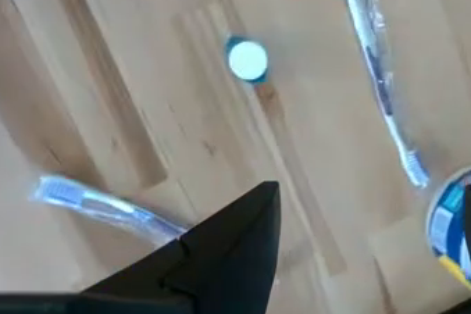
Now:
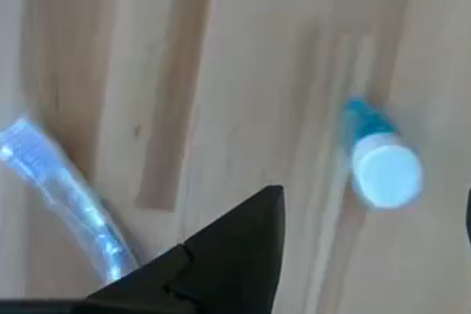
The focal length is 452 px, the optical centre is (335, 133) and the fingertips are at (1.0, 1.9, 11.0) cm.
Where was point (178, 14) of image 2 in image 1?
[91, 57]
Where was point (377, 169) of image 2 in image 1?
[244, 58]
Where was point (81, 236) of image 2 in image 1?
[121, 223]
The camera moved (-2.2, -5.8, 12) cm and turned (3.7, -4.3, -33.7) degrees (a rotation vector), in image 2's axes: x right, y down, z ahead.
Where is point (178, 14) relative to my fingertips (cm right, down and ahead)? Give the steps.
Same point in image 1: (91, 57)
Lens distortion: small
Without the rotation = (91, 57) rotated by (-3.7, 4.3, 33.7) degrees = (205, -20)
Disparity in y = -20 − 14 = -34 px
Pixels from centre = -20 − 133 = -153 px
Depth = (focal length × move down − pixels from centre × move ahead) ÷ disparity = (452 × (-5.8) − (-153) × 12) ÷ (-34) = (-2621.6 − (-1836)) ÷ (-34) = -785.6 ÷ (-34) = 23.1 cm
Right of the camera = (x − centre x) × depth ÷ focal length = (178 − 335) × 23.1 ÷ 452 = -8.0 cm
Down from the camera = (y − centre y) × depth ÷ focal length = (14 − 133) × 23.1 ÷ 452 = -6.1 cm
From the fingertips = (right, down, depth) − fingertips = (-8.0, -6.1, 23.1) − (1.0, 1.9, 11.0) = (-9.0, -8.0, 12.1) cm
Is that point where the fingertips would close? no
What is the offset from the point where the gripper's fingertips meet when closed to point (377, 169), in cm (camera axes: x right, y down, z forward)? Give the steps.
Same point in image 1: (244, 58)
Lens distortion: small
Without the rotation = (244, 58) rotated by (-3.7, 4.3, 33.7) degrees = (325, 59)
Disparity in y = 59 − 169 = -110 px
Pixels from centre = 59 − 133 = -74 px
Depth = (focal length × move down − pixels from centre × move ahead) ÷ disparity = (452 × (-5.8) − (-74) × 12) ÷ (-110) = (-2621.6 − (-888)) ÷ (-110) = -1733.6 ÷ (-110) = 15.8 cm
Right of the camera = (x − centre x) × depth ÷ focal length = (377 − 335) × 15.8 ÷ 452 = 1.5 cm
Down from the camera = (y − centre y) × depth ÷ focal length = (169 − 133) × 15.8 ÷ 452 = 1.3 cm
From the fingertips = (right, down, depth) − fingertips = (1.5, 1.3, 15.8) − (1.0, 1.9, 11.0) = (0.5, -0.6, 4.8) cm
Is that point where the fingertips would close? no
